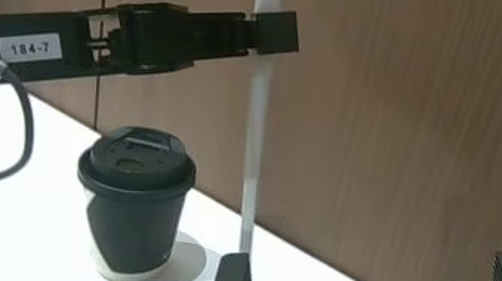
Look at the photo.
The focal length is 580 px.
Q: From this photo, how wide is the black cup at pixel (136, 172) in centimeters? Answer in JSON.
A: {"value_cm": 7.5}
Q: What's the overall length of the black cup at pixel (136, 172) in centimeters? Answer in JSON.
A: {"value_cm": 11.9}
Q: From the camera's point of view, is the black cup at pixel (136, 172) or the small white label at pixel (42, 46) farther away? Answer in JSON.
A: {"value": "black cup"}
